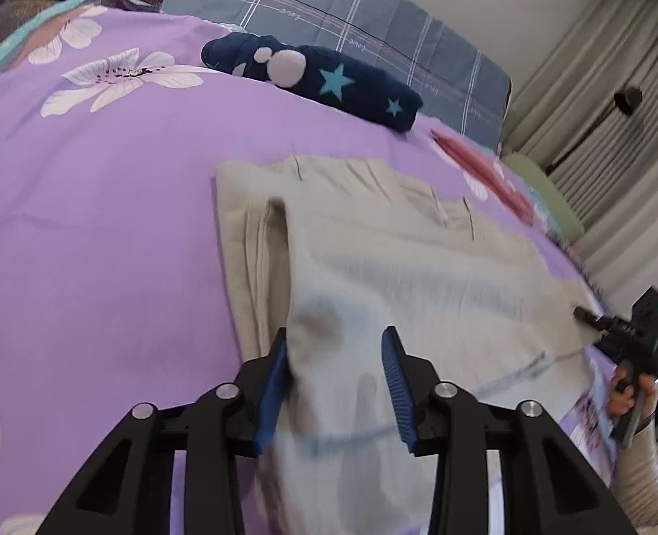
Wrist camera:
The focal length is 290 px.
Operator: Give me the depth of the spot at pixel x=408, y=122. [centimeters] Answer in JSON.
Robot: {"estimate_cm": 40.1}
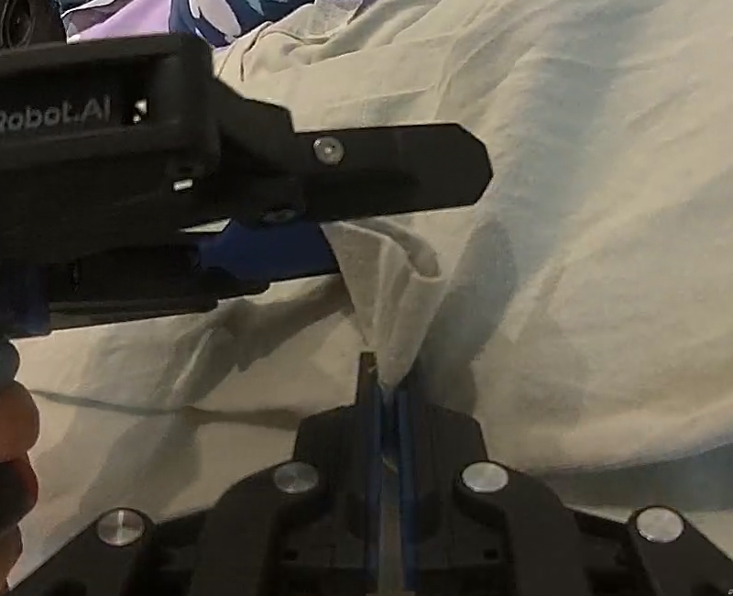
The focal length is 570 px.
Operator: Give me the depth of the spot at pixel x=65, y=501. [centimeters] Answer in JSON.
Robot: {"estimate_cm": 15.7}
